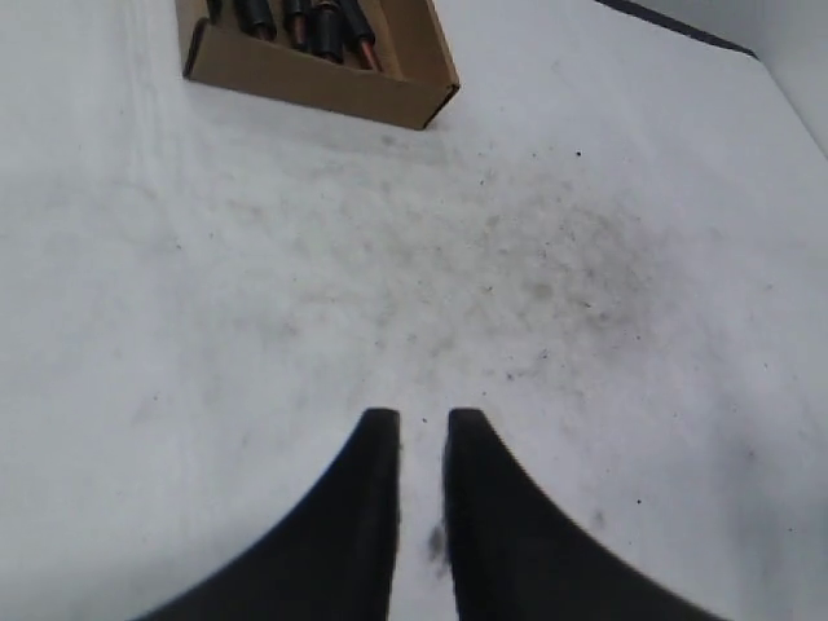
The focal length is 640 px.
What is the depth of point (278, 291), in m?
0.291
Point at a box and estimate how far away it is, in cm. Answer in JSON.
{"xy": [325, 84], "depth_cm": 35.2}
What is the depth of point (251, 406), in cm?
25.6
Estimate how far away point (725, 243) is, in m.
0.531
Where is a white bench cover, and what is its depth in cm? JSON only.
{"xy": [544, 259], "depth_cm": 40.2}
